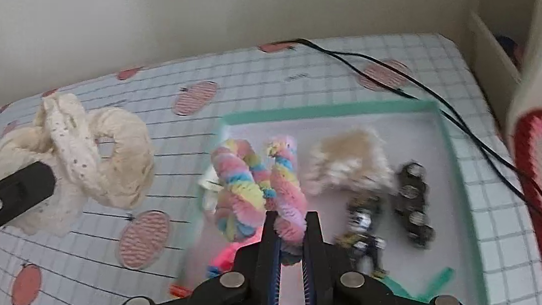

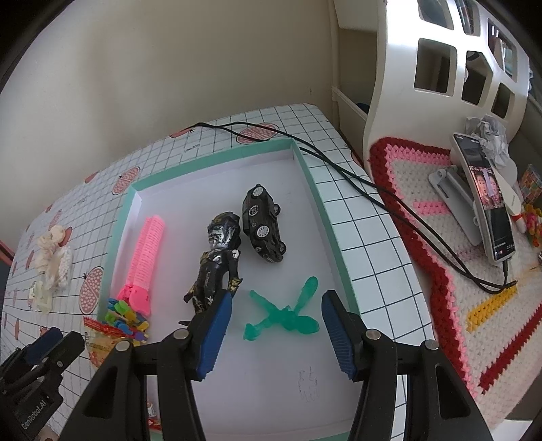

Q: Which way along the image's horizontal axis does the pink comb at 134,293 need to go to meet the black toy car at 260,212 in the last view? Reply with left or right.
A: right
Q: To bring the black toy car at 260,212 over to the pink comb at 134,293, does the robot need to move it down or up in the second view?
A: down
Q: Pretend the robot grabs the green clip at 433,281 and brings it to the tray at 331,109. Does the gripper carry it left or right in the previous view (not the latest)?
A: left
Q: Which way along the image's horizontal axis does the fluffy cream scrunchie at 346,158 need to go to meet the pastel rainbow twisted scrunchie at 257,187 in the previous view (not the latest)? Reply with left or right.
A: left
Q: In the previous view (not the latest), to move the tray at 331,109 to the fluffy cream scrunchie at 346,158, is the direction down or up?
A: down
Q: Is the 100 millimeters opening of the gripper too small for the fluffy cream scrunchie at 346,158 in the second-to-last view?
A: no
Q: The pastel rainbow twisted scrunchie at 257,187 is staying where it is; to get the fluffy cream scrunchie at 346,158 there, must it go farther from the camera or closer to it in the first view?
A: closer
